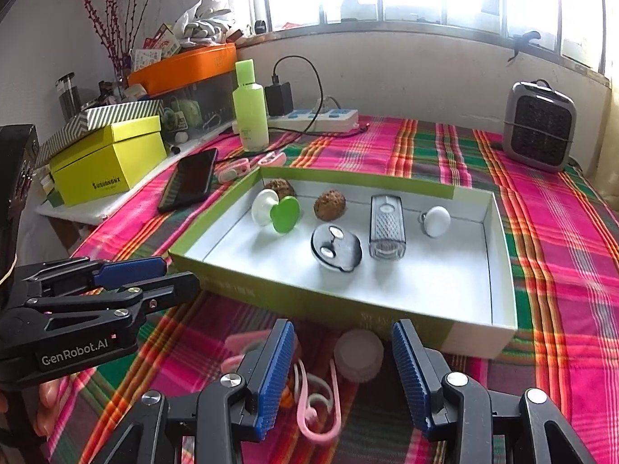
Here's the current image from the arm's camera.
Operator: Determine whether the white ribbed cap at (359, 354) is wider than 0.066 m. Return a boolean.
Robot: false
